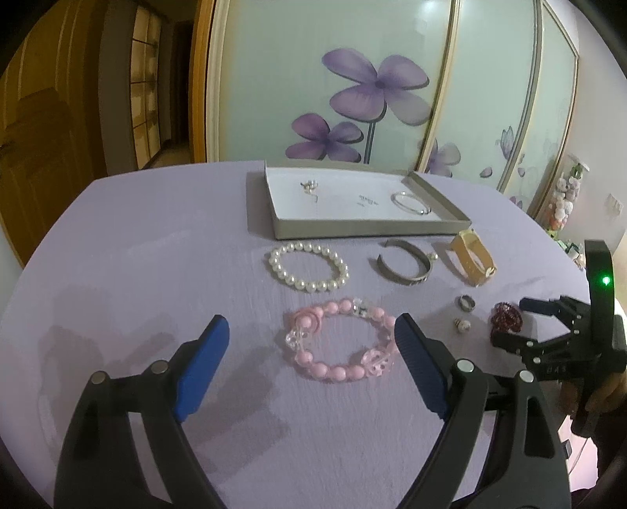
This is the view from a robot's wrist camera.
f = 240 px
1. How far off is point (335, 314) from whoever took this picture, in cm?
I'd estimate 19.3 centimeters.
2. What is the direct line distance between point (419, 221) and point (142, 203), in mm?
I'd say 391 millimeters.
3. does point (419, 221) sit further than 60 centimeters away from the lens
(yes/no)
no
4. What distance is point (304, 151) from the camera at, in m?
Estimated at 0.775 meters.
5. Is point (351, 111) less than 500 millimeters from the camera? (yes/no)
no
